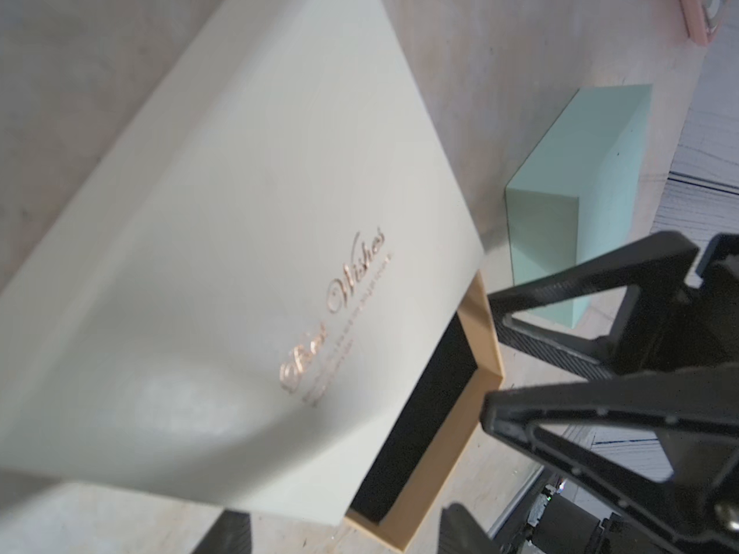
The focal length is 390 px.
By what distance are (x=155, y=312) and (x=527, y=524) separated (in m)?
0.503

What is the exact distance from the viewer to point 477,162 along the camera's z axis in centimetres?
18.4

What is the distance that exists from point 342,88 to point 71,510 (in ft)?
0.354

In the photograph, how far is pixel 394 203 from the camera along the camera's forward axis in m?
0.090

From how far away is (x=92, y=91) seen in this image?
70mm

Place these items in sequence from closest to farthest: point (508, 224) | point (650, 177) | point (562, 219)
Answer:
1. point (562, 219)
2. point (508, 224)
3. point (650, 177)

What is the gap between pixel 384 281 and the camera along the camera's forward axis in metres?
0.093

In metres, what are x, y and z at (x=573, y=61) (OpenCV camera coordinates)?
(0.110, -0.111, 0.232)

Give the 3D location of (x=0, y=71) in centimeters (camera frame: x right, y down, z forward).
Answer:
(-6.1, -3.2, 6.0)

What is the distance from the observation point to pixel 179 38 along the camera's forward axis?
3.13 inches

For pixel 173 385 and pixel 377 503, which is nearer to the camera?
pixel 173 385

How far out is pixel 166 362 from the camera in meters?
0.057

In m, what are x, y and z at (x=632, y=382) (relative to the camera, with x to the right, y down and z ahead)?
(0.069, 0.026, 0.110)

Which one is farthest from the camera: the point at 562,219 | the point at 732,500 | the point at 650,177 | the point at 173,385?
the point at 650,177

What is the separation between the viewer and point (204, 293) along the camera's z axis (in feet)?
0.194

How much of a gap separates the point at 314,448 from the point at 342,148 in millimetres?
61

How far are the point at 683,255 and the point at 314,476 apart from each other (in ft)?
0.467

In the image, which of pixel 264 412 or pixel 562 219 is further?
pixel 562 219

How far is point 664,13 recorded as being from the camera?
0.332m

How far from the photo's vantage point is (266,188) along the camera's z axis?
64 millimetres

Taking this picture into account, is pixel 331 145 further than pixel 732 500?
No

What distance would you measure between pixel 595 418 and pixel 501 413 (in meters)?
0.023

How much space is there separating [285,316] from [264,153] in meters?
0.028
